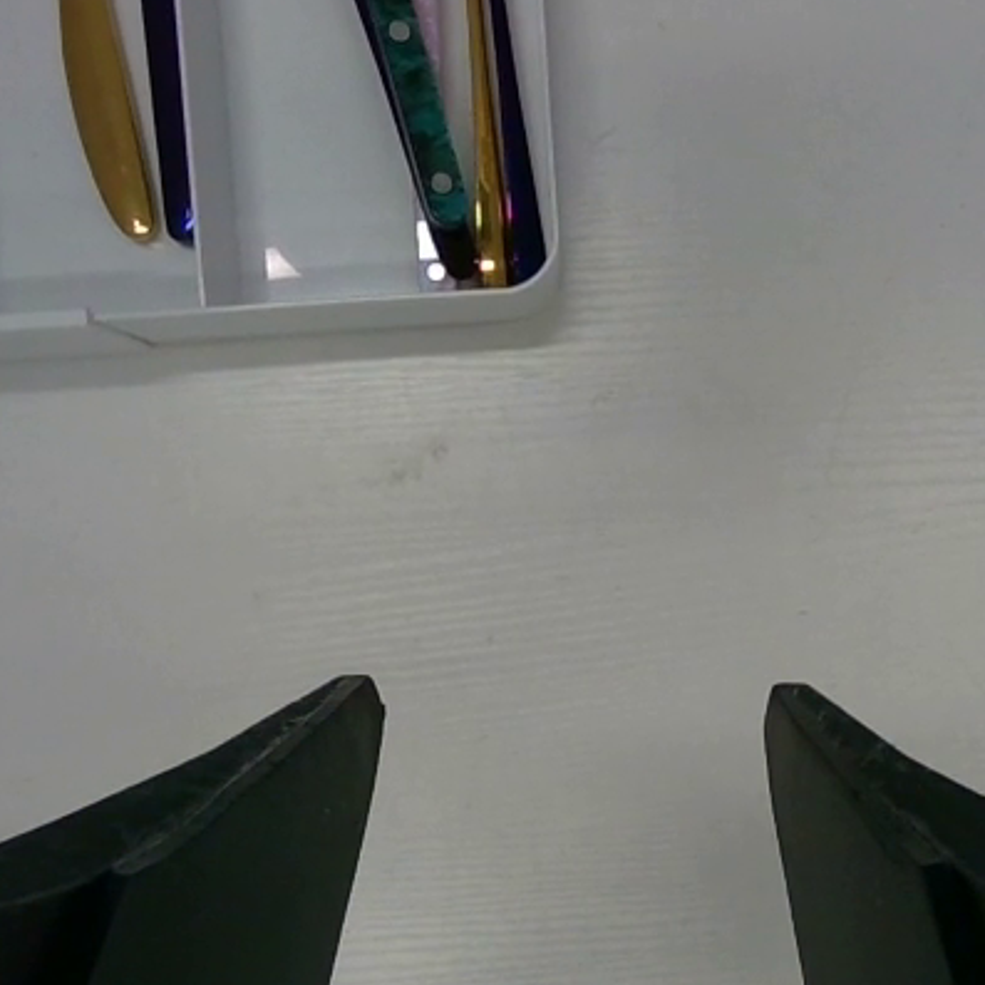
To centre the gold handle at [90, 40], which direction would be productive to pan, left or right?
Left

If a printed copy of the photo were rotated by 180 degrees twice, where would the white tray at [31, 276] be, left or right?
Left

